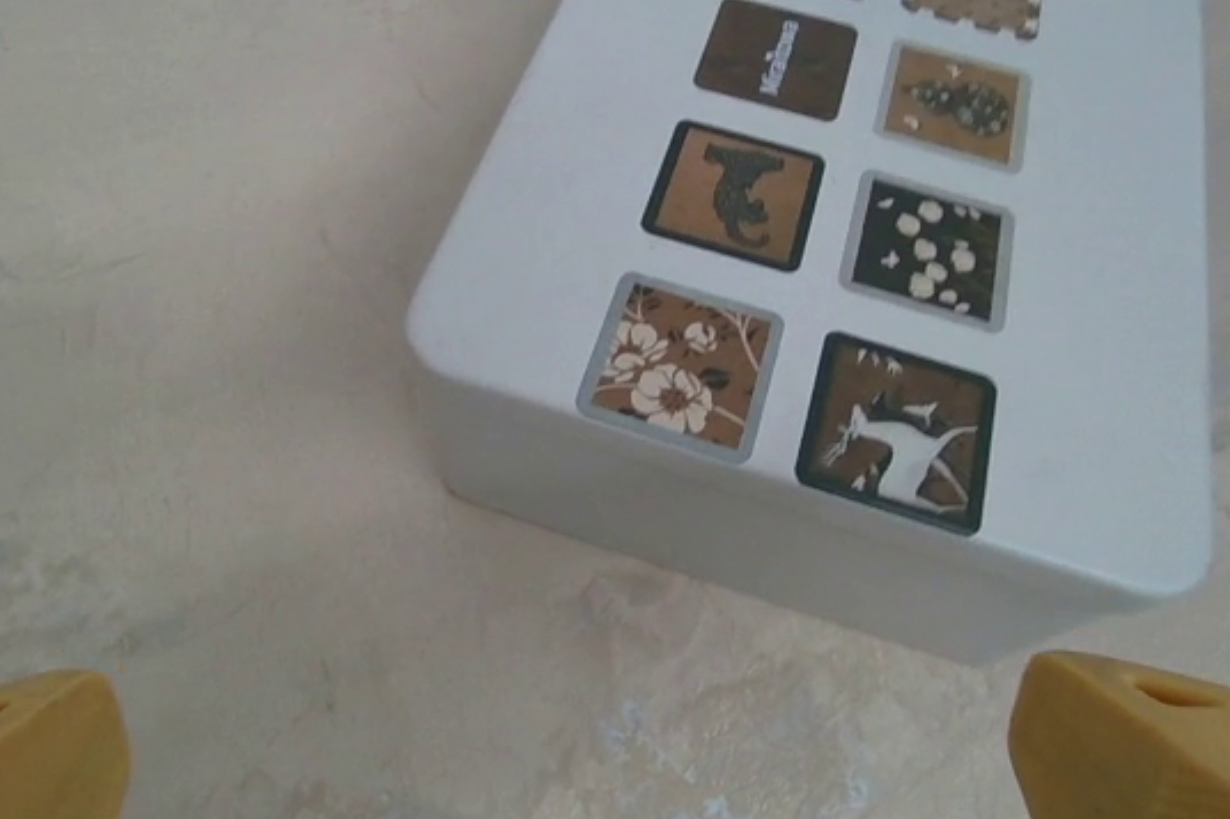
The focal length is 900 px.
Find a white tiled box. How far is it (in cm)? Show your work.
Pixel: (813, 303)
Edges: (488, 149), (1205, 308)
Apparent span = √((1205 - 488)² + (308 - 149)²) = 734 px
Physical span ≈ 17.8 cm
Distance from the camera = focal length × physical span / apparent span = 900 × 17.8 / 734 = 21.8 cm
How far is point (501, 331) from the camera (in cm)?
20.2
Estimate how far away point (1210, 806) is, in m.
0.067
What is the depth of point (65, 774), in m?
0.085
